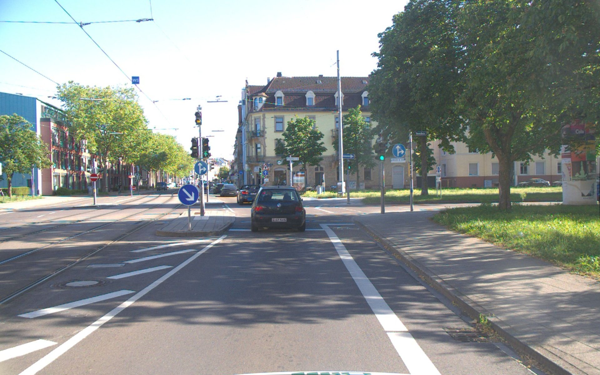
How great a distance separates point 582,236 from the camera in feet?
37.0

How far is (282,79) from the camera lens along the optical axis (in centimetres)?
7747

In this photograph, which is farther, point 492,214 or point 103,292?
point 492,214

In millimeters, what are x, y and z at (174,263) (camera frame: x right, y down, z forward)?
(-2439, 1412, 9433)

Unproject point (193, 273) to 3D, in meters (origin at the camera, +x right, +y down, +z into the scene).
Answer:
(-1.88, 1.42, 8.48)

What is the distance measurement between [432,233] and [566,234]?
10.7 ft

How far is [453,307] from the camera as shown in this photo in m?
6.39

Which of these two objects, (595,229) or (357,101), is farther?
(357,101)

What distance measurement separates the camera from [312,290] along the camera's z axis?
7.28 m

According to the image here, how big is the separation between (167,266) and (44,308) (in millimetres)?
3069

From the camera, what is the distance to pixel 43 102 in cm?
7420

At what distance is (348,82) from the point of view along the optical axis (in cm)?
7801

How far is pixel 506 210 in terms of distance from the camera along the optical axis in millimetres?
18935

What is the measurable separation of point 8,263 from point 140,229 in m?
6.50

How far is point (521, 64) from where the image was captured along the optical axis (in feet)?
35.1

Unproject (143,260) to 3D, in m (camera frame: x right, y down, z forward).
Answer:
(-3.18, 1.43, 9.94)

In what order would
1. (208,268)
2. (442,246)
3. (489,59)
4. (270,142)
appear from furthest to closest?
(270,142) → (442,246) → (489,59) → (208,268)

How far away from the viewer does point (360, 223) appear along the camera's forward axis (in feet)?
60.0

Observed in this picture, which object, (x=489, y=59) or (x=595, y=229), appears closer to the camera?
(x=489, y=59)

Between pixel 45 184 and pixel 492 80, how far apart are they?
7375 cm

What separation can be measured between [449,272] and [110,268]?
576 cm

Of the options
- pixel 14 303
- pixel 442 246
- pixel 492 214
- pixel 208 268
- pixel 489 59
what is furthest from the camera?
pixel 492 214

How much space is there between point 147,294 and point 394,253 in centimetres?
584
